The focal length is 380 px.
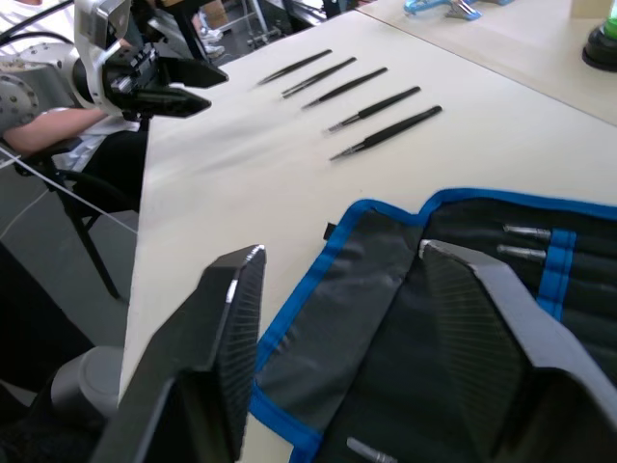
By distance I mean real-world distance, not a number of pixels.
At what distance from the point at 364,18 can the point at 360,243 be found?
50.2cm

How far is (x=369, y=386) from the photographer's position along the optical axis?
0.649 feet

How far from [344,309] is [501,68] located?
320 millimetres

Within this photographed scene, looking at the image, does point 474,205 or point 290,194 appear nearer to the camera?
point 474,205

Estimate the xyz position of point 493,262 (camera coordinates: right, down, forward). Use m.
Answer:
(0.038, 0.007, 0.077)

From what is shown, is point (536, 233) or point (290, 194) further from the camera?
point (290, 194)

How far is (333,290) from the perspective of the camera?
0.797 feet

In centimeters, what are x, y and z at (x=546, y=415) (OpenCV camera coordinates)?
(3.7, 3.0, 5.8)

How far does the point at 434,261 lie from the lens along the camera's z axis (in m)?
0.096

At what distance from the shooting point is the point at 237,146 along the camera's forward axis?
441mm

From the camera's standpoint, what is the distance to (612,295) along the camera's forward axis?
18.7 cm

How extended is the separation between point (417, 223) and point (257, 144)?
0.771ft

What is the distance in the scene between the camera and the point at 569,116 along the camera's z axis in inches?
12.17

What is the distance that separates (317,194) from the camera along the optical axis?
334mm

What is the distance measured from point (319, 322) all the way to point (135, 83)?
0.930 feet

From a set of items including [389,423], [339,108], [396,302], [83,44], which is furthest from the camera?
[339,108]

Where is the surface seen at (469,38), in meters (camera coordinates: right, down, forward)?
(0.197, -0.231, 0.457)

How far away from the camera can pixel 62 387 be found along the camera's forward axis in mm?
388

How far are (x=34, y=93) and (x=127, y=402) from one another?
417 millimetres

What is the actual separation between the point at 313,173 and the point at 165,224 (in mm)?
154

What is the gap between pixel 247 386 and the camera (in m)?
0.073

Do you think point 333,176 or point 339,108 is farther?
point 339,108

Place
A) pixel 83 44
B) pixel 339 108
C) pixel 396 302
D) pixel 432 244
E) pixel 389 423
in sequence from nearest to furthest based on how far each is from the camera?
1. pixel 432 244
2. pixel 389 423
3. pixel 396 302
4. pixel 83 44
5. pixel 339 108
